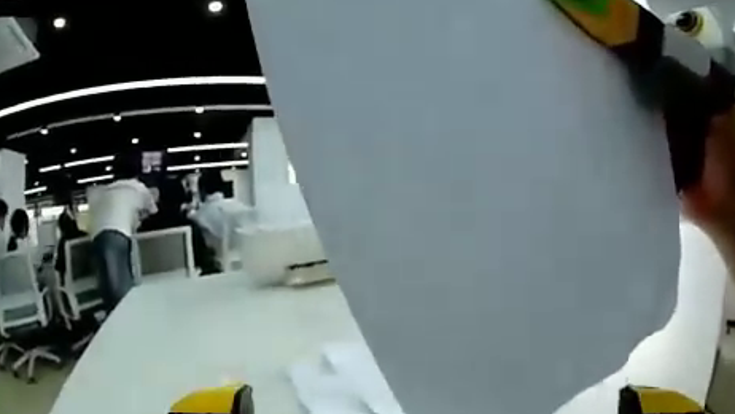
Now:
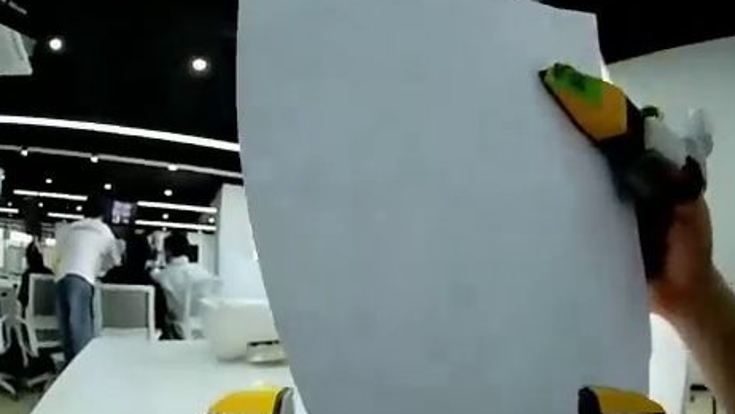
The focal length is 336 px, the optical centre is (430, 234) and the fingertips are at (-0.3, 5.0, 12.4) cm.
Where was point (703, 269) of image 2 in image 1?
out of view
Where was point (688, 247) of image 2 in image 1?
[723, 162]
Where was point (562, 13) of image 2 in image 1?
out of view
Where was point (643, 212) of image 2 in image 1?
[670, 118]
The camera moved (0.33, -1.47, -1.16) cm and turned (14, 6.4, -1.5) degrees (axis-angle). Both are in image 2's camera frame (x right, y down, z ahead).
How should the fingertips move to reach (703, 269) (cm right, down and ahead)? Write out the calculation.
Same point in image 1: out of view, so can't triangulate
Estimated depth ≈ 19.5 cm
Right of the camera ≈ 21.2 cm
Down from the camera ≈ 2.7 cm
Offset = (right, down, depth) − fingertips = (21.2, 2.7, 19.5) − (-0.3, 5.0, 12.4) = (21.5, -2.3, 7.1) cm
Between the fingers? no
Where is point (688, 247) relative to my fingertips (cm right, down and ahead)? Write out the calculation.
Same point in image 1: (723, 162)
Lens distortion: too large to triangulate
Estimated depth ≈ 19.4 cm
Right of the camera ≈ 19.0 cm
Down from the camera ≈ 1.0 cm
Offset = (right, down, depth) − fingertips = (19.0, 1.0, 19.4) − (-0.3, 5.0, 12.4) = (19.3, -4.0, 7.0) cm
Between the fingers? no
